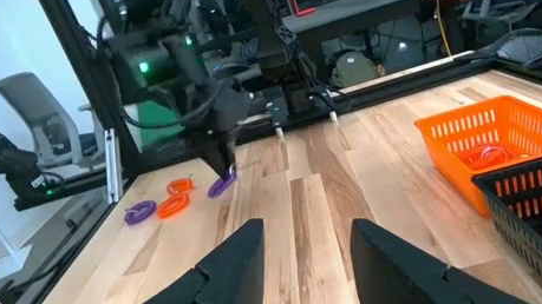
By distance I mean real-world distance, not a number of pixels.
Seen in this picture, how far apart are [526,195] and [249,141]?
51.2 cm

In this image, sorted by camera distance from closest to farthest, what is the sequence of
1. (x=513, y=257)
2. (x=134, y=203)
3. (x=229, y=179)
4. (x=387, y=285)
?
1. (x=387, y=285)
2. (x=513, y=257)
3. (x=229, y=179)
4. (x=134, y=203)

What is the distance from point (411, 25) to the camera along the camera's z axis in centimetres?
291.8

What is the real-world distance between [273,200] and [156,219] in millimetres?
183

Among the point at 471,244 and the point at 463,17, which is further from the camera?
the point at 463,17

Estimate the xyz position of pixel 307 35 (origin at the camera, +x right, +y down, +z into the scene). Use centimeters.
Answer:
(10.7, -33.8, 113.9)

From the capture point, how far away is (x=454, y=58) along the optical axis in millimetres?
791

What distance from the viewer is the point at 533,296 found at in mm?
258

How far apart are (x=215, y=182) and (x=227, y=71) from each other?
602mm

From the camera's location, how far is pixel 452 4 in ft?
7.976

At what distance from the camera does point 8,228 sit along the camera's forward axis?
2.671 metres

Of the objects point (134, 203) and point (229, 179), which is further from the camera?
point (134, 203)

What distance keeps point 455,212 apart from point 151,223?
0.402m

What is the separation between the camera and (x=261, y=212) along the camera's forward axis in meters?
0.488

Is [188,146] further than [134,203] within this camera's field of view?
No

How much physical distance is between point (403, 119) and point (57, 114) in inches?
94.13

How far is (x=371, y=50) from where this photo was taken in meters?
3.200

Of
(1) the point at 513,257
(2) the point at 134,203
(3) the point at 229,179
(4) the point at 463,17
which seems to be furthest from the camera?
(4) the point at 463,17

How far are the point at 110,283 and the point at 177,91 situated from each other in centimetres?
23.8

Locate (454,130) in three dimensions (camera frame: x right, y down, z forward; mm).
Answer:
(214, -25, 449)

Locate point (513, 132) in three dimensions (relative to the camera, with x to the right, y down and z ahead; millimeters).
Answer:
(274, -22, 433)

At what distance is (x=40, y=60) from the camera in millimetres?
2908

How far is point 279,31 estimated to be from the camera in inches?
26.42
